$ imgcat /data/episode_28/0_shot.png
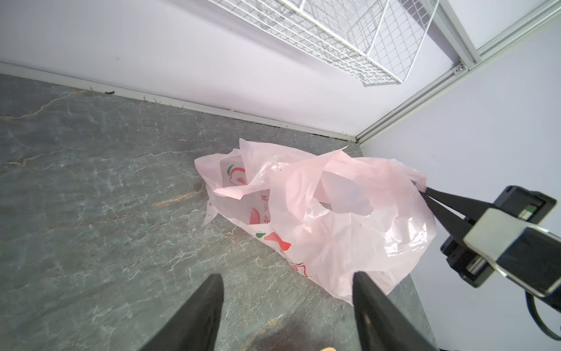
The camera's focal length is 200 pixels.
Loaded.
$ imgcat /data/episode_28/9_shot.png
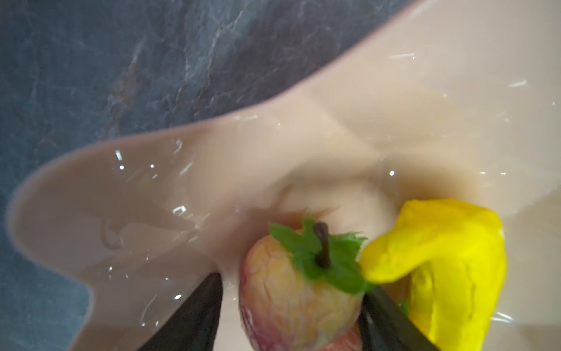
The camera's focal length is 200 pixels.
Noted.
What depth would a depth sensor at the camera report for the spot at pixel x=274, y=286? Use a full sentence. Looking through the camera, the spot at pixel x=274, y=286 is about 69 mm away.
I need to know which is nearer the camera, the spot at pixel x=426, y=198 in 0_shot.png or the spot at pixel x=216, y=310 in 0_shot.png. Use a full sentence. Of the spot at pixel x=426, y=198 in 0_shot.png and the spot at pixel x=216, y=310 in 0_shot.png, the one in front from the camera's view is the spot at pixel x=216, y=310 in 0_shot.png.
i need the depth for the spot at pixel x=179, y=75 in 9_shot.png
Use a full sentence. In camera coordinates, the spot at pixel x=179, y=75 in 9_shot.png has a depth of 94 mm.
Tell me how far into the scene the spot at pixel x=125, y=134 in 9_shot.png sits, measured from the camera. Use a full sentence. From where the picture was taken, the spot at pixel x=125, y=134 in 9_shot.png is about 101 mm away.
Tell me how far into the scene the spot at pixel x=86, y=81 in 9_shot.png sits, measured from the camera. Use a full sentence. The estimated depth of the spot at pixel x=86, y=81 in 9_shot.png from the camera is 94 mm.
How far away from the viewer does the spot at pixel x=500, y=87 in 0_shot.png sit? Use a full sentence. Seen from the camera, the spot at pixel x=500, y=87 in 0_shot.png lies at a depth of 528 mm.
